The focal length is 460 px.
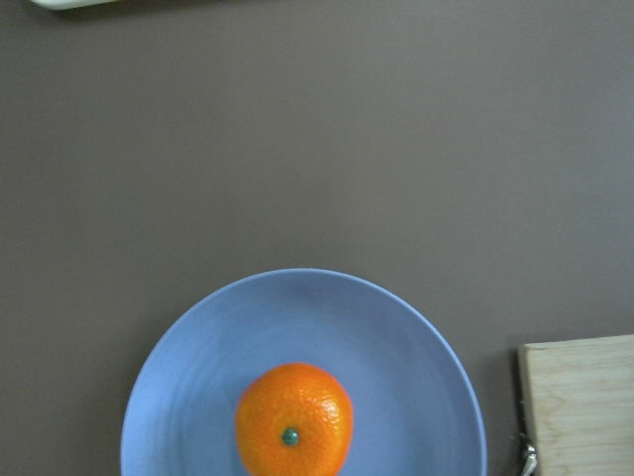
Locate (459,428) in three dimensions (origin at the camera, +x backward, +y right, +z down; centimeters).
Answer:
(-29.1, 8.9, 12.2)

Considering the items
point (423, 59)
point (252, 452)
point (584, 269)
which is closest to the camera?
point (252, 452)

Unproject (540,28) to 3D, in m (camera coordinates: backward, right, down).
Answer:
(-0.345, 0.168, -0.157)

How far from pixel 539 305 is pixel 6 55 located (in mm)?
455

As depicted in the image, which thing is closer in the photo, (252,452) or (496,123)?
(252,452)

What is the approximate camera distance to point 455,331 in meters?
0.33

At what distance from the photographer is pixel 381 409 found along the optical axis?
317 mm

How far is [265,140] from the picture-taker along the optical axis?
34.9 centimetres

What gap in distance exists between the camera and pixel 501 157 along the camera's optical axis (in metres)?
0.34

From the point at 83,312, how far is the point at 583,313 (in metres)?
0.36

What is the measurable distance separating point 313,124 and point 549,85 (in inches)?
6.99

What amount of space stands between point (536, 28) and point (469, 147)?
0.346 ft

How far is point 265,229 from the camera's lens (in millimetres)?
342

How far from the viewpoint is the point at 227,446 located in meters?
0.32

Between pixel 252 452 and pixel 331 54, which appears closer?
pixel 252 452

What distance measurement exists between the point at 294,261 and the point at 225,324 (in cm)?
6.7

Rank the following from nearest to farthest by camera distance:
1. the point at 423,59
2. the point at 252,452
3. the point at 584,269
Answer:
1. the point at 252,452
2. the point at 584,269
3. the point at 423,59

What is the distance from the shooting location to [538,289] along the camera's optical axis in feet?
1.07

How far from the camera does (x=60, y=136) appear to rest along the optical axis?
0.36 meters

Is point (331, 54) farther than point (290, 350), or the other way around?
point (331, 54)

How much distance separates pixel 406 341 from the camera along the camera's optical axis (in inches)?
12.08

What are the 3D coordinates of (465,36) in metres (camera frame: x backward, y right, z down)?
(-0.348, 0.111, -0.152)

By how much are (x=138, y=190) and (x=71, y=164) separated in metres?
0.06
